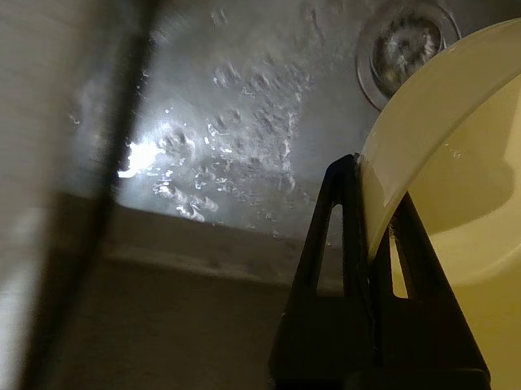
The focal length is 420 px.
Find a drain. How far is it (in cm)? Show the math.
Pixel: (410, 31)
Edges: (359, 79), (438, 6)
Apparent size = sqrt((438 - 359)**2 + (79 - 6)**2) = 108 px
Actual size ~ 10.7 cm
Depth = focal length * actual size / apparent size = 420 * 10.7 / 108 = 41.6 cm
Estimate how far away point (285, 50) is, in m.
0.39
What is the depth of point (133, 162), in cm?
37.7
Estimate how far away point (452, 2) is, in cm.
41.7
